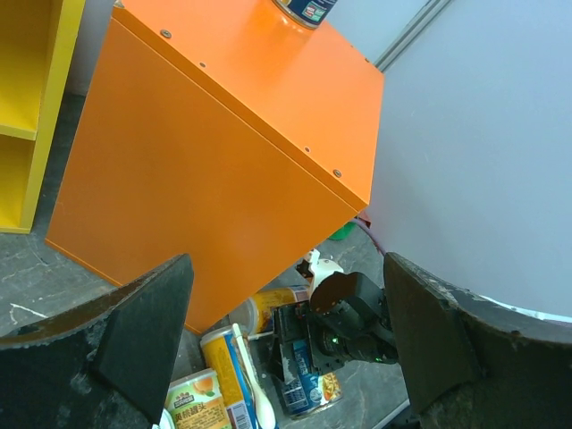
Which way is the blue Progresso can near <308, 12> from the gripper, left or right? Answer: My answer: right.
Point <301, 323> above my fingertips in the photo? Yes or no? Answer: No.
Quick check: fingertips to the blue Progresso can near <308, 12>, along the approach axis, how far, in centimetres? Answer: The blue Progresso can near <308, 12> is 38.3 centimetres ahead.
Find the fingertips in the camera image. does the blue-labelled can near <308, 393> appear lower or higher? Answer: The blue-labelled can near <308, 393> is lower in the camera image.
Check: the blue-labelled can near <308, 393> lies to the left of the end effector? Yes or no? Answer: No.
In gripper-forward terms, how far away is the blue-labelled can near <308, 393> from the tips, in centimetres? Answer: Around 3.3 centimetres to go.
